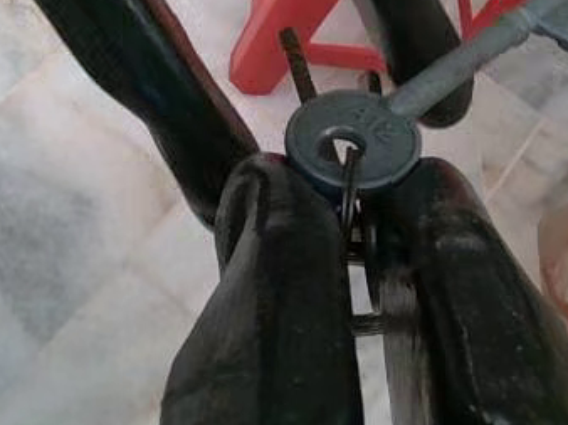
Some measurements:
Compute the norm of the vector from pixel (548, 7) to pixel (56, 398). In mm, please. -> I get 754 millimetres.
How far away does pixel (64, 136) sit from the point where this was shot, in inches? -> Around 32.9 inches.
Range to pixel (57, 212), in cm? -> I'd say 81.0 centimetres.
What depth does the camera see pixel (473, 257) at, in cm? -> Pixel (473, 257) sits about 7.0 centimetres away.
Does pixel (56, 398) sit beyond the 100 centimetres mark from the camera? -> no
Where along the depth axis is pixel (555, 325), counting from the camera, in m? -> I'd estimate 0.065 metres.
